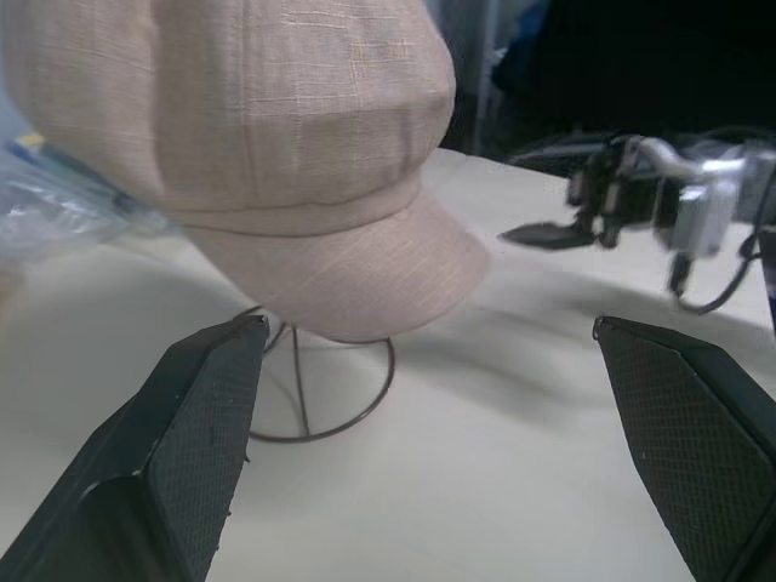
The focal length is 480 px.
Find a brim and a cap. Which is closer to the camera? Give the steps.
Brim: pixel (376, 281), depth ≈ 24.0 cm
Cap: pixel (279, 124), depth ≈ 17.6 cm
Comparison: 17.6 < 24.0
Closer to the camera: cap
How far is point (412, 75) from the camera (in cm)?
19.3
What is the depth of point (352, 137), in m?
0.190
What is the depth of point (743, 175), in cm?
28.7
